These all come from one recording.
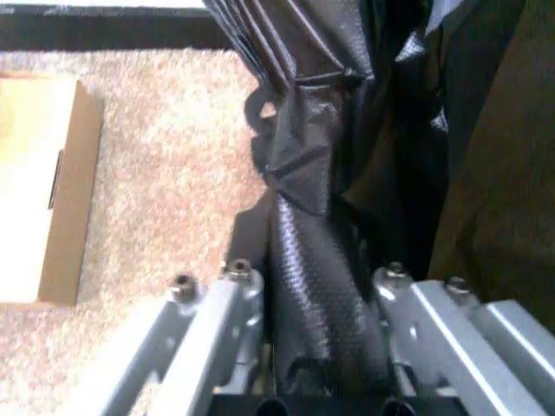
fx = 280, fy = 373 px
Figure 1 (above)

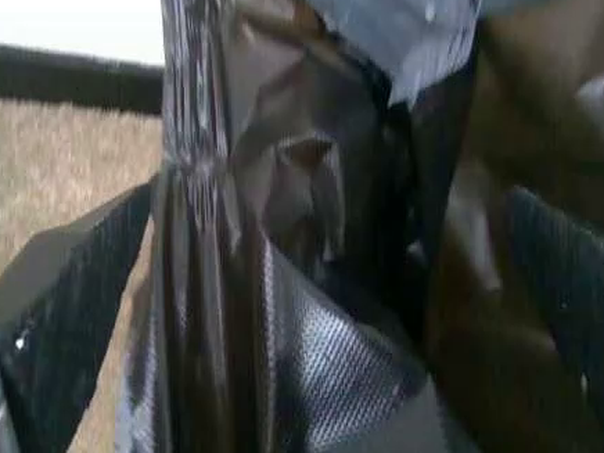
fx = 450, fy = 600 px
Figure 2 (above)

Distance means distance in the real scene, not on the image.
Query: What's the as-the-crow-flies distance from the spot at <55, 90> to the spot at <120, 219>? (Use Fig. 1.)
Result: approx. 0.137 meters
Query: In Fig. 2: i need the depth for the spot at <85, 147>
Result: approx. 0.428 meters
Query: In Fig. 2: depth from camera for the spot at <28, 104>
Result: approx. 0.426 meters
